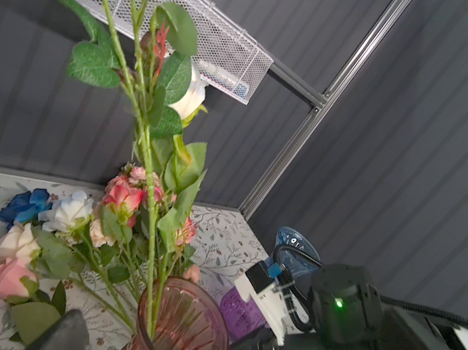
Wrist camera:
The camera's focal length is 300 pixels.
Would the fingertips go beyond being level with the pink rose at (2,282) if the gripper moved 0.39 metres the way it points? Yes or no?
yes

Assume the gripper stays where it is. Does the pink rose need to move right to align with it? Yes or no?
yes

